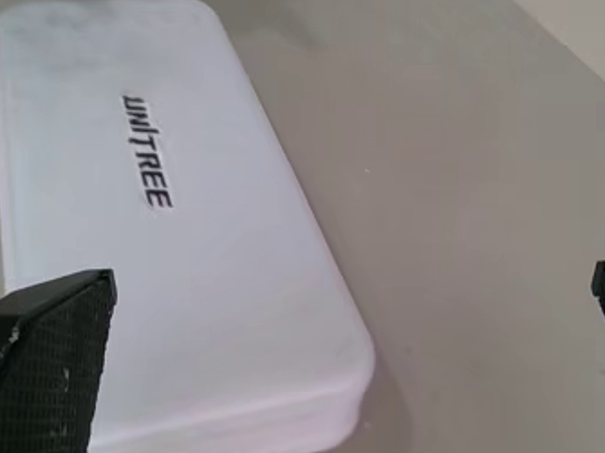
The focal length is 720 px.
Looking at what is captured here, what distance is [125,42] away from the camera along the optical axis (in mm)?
266

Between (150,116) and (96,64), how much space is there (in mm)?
36

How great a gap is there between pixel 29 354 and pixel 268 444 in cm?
11.4

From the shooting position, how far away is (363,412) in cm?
19.3

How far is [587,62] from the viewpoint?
376mm

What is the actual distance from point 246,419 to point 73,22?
7.04 inches

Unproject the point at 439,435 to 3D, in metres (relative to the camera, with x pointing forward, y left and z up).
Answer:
(0.187, -0.036, -0.055)

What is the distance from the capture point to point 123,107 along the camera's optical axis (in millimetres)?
237

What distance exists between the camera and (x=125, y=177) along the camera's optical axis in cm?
21.3

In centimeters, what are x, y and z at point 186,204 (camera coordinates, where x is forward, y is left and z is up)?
(20.9, 3.4, 0.6)

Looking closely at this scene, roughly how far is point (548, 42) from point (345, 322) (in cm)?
26.4

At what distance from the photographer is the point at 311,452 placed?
0.182m

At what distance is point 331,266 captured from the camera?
0.200m

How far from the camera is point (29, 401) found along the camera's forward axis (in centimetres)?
7.0

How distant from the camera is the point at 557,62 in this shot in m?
0.371

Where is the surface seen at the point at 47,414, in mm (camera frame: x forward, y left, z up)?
(75, 27, -20)
